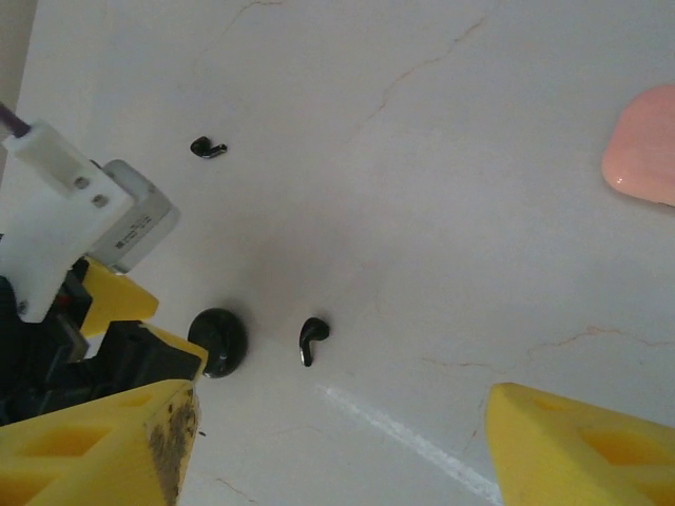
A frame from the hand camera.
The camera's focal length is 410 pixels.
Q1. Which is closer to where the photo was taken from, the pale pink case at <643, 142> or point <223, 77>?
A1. The pale pink case at <643, 142>

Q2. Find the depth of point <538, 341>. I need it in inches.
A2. ~7.6 in

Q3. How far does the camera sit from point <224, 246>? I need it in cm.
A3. ~31.3 cm

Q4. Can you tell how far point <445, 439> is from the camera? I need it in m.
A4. ~0.214 m

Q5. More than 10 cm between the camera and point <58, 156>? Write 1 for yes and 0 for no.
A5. 1

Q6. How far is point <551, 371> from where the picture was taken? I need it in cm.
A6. ~19.1 cm

